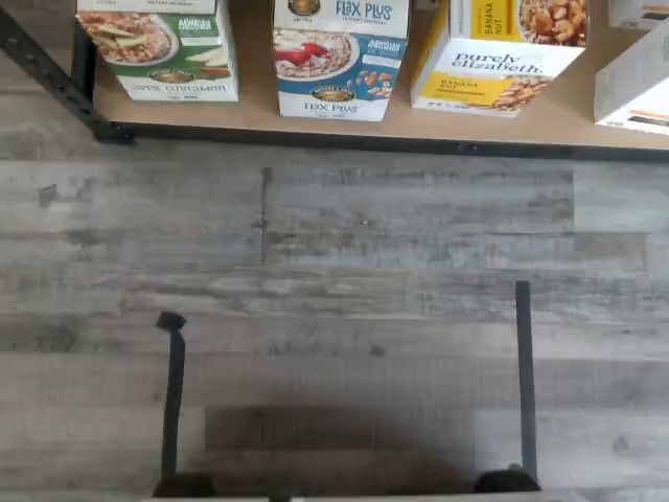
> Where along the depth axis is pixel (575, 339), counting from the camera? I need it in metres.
0.848 m
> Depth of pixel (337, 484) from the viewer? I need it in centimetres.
81.8 cm
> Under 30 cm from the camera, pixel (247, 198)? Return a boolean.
False
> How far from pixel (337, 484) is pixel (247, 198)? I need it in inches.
15.4 in
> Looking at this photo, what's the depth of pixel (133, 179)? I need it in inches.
32.9 in
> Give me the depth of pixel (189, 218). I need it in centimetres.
83.5 cm
